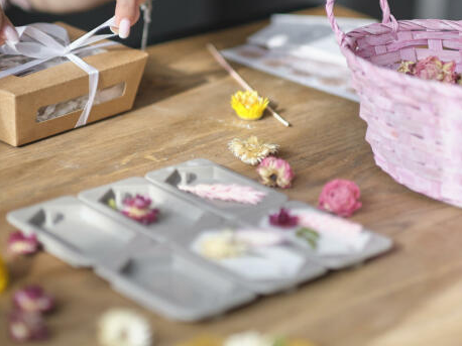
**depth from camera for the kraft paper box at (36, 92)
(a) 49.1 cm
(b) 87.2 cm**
b

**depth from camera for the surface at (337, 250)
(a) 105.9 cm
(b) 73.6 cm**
b

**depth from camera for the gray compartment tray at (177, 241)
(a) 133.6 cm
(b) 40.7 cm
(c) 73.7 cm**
c

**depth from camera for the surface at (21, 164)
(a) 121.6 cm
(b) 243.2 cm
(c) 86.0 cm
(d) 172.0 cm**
c

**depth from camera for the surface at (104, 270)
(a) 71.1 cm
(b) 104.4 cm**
a

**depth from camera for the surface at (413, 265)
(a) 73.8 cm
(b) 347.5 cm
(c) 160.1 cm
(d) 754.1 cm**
a

